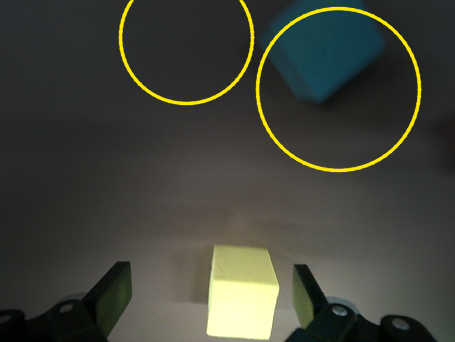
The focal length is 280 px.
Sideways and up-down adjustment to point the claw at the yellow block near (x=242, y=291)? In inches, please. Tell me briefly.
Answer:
0.8 in right and 1.8 in down.
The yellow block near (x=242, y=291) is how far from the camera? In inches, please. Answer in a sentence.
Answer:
Its depth is about 9.5 in.
